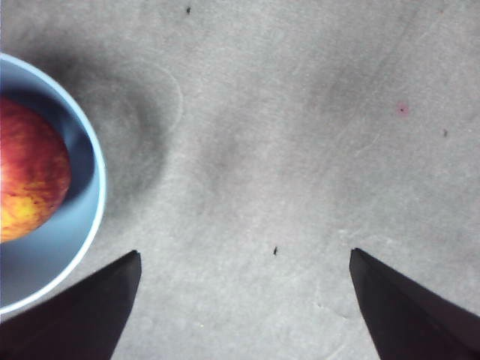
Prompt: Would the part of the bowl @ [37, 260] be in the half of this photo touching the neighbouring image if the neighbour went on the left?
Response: Yes.

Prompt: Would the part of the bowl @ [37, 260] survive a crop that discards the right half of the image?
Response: Yes.

